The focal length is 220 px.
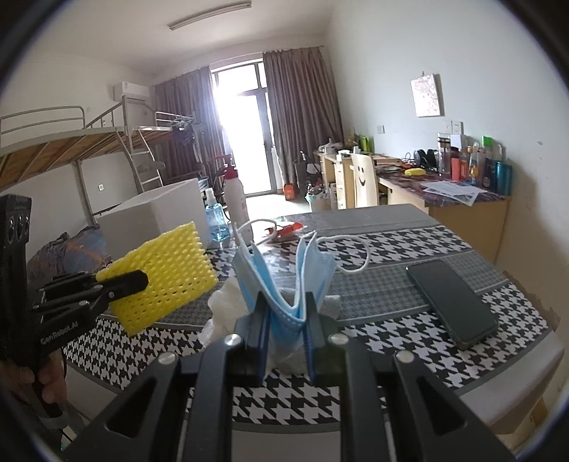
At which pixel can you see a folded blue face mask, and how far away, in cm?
(287,315), 10.2 cm

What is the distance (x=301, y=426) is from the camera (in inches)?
5.40

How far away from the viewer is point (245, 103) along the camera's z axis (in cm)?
334.8

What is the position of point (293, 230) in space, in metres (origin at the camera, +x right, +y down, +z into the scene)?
(0.018, -0.025, 0.464)

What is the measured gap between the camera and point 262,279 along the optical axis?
119mm

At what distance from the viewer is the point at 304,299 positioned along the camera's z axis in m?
0.107

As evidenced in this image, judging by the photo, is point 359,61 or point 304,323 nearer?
point 304,323

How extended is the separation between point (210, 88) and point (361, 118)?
2.686 metres

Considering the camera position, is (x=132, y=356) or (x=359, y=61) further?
(x=359, y=61)

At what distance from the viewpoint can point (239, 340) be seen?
77 millimetres

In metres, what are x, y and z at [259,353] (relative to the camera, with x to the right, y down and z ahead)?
(-0.010, 0.041, 0.073)

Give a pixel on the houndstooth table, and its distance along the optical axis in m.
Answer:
[409, 220], 0.479 m

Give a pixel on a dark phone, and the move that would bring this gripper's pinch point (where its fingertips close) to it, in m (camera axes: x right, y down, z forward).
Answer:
(451,302), offset (0.210, 0.040, 0.080)

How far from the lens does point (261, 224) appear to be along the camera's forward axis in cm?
56.8

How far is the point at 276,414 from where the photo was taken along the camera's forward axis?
0.494 feet

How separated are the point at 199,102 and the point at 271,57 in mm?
1526

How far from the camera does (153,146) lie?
316.1 cm

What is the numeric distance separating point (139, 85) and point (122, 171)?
1634 mm

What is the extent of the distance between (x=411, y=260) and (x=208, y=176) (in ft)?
12.617
